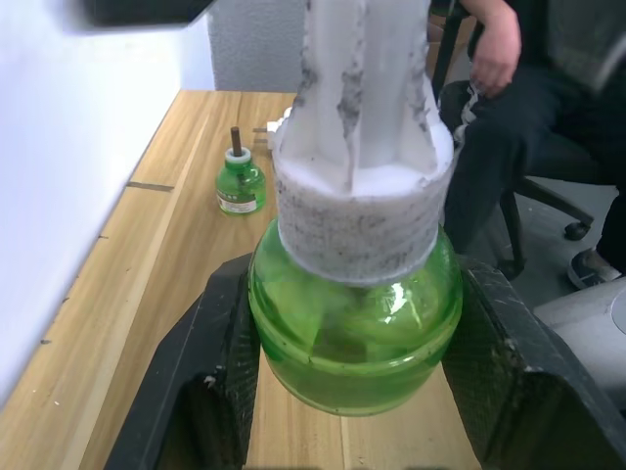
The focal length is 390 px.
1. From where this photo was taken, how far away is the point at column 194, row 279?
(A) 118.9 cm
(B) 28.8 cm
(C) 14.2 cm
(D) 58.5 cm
B
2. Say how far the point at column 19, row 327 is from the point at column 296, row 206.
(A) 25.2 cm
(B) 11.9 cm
A
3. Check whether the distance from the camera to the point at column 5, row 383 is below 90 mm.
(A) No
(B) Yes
A
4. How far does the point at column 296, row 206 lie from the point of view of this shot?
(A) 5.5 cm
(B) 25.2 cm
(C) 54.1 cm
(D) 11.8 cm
A
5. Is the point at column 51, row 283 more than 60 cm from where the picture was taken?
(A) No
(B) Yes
A
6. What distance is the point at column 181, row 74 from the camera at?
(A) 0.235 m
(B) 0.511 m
B
